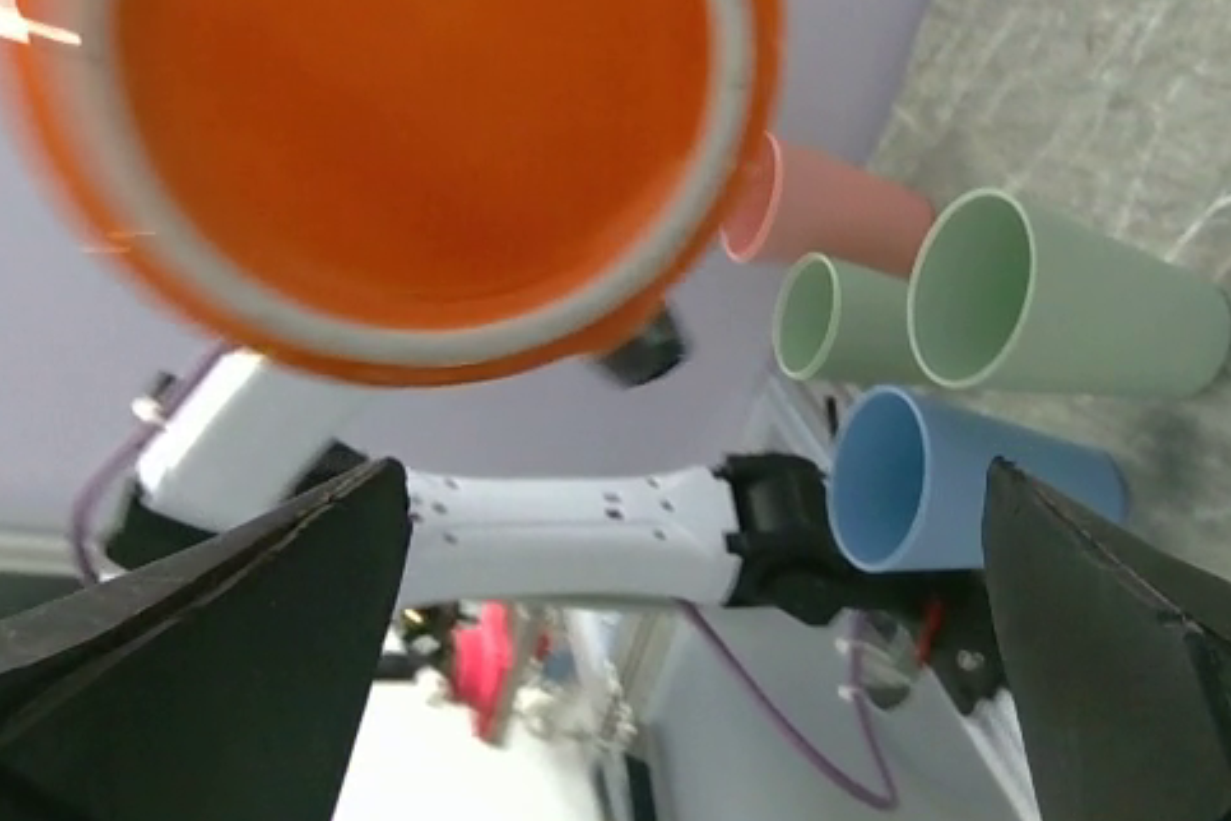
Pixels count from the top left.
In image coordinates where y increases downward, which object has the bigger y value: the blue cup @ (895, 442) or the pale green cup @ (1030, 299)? the blue cup
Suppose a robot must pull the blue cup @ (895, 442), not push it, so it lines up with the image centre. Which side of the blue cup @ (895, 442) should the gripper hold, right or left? left
